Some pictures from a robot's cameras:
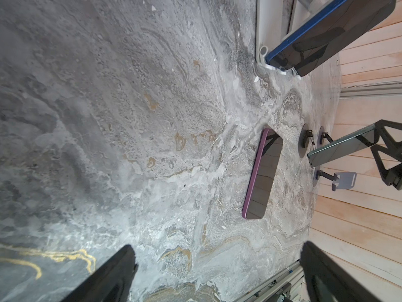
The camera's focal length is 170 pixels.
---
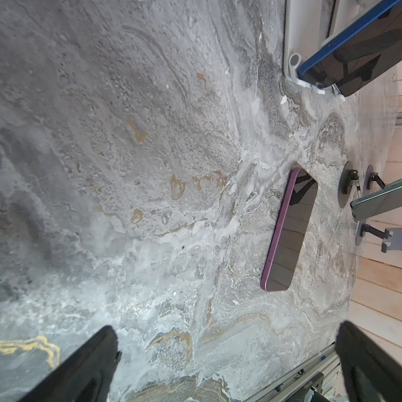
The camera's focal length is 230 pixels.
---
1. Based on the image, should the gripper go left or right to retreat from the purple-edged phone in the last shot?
Left
